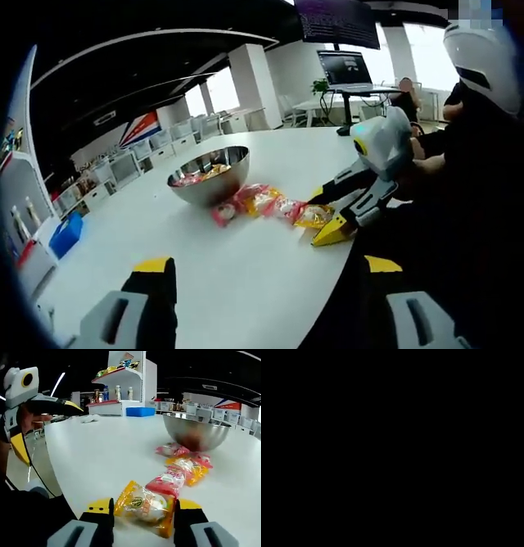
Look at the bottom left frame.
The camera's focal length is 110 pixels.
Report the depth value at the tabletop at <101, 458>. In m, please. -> Its depth is about 0.229 metres.
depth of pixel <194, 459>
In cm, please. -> It's about 17.4 centimetres away.
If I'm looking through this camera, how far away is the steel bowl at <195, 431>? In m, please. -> It's about 0.175 metres away.
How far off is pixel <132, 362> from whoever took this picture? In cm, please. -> 96.7 centimetres or so.
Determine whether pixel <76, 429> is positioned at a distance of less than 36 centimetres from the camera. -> nope
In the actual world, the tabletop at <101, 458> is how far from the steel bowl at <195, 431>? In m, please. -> It's about 0.207 metres.
